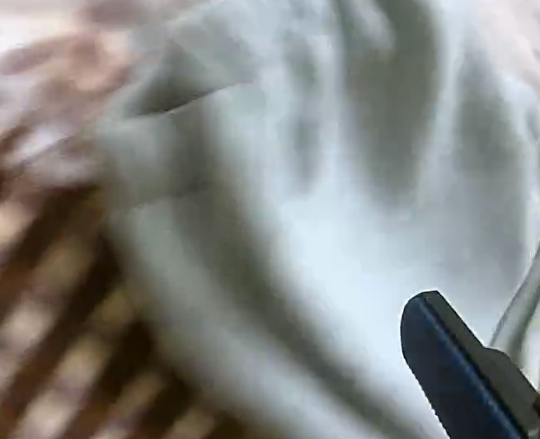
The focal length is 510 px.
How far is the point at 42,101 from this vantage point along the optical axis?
0.643 ft

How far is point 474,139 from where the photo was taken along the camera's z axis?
0.817ft

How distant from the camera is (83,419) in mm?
207

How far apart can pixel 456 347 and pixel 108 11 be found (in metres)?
0.196

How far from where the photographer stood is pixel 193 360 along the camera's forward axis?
0.202m

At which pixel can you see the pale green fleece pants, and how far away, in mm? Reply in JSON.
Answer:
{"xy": [361, 148], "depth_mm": 221}

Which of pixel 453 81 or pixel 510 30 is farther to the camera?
pixel 510 30

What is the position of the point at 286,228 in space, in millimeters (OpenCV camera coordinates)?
(6, 3, 187)

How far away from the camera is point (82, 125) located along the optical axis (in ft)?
0.666

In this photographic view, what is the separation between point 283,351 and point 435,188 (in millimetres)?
113

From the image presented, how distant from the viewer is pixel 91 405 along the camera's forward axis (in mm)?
208

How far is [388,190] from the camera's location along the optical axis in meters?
0.233

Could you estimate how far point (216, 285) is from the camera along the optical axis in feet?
0.624

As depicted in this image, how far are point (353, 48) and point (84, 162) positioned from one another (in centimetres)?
12.4

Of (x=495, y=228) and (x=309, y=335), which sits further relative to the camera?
(x=495, y=228)

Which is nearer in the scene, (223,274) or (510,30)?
(223,274)

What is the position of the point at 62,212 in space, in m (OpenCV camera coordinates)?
(-0.087, -0.001, 0.201)

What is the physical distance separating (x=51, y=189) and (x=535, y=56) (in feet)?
1.076
